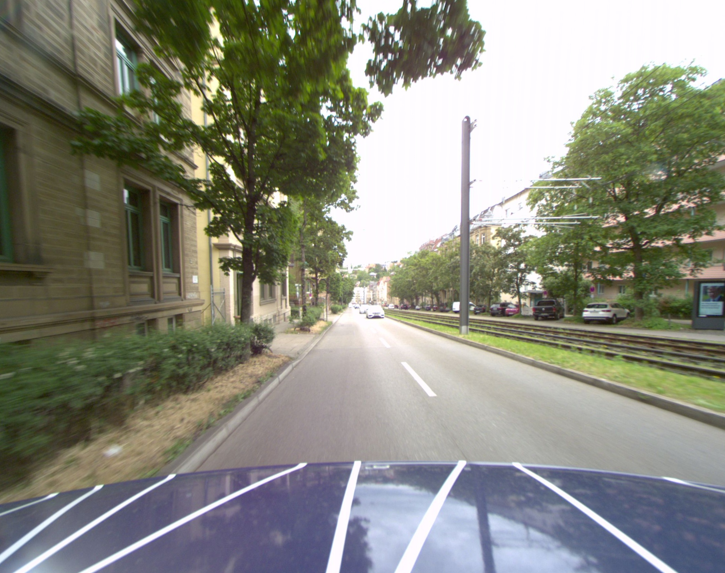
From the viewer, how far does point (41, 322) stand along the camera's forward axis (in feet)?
17.1

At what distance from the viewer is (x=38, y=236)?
17.3 feet

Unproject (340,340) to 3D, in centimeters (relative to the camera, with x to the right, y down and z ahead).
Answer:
(-103, 256, 1433)

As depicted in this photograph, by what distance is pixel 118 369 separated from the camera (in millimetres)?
3111

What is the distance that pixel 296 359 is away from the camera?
9251mm

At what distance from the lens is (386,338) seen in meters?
15.0

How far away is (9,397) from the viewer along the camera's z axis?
210 cm

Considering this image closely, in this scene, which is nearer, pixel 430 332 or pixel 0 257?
pixel 0 257

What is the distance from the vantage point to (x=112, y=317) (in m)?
6.61

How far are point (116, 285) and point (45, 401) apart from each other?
5.72m

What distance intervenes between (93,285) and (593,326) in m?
27.0

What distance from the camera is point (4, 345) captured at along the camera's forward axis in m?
4.60

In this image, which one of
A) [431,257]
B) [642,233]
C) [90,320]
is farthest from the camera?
[431,257]

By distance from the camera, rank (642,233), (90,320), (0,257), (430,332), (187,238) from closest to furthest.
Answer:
(0,257)
(90,320)
(187,238)
(430,332)
(642,233)

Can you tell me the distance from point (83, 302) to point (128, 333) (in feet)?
4.35

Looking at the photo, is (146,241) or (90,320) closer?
(90,320)

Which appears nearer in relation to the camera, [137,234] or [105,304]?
[105,304]

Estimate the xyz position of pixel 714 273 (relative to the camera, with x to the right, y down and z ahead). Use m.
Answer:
(25.40, -0.89, 22.80)

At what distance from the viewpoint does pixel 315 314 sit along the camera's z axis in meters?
16.6

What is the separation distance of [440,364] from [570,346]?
5.92 metres

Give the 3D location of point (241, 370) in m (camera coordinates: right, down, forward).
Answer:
(-2.53, 1.76, 6.31)

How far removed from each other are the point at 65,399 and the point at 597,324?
29468 millimetres

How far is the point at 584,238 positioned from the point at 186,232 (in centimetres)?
2314
